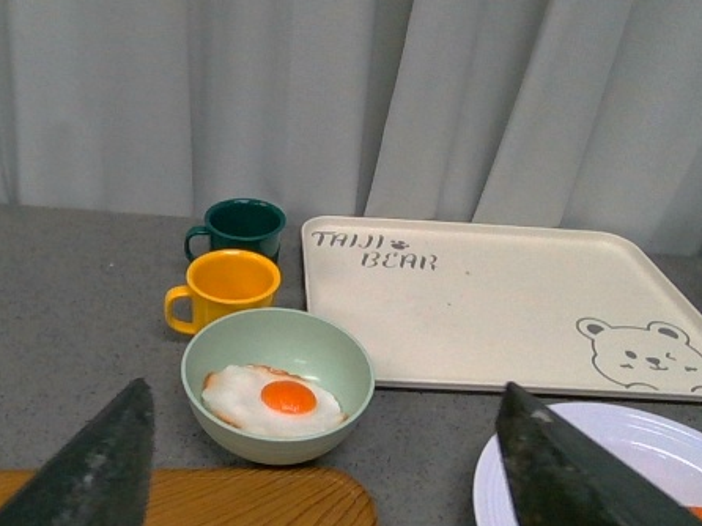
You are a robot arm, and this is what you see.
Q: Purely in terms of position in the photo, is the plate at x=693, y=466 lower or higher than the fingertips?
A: lower
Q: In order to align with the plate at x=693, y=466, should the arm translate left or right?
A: right
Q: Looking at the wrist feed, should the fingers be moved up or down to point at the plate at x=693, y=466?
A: down
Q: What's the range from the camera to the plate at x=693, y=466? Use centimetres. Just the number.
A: 42.3
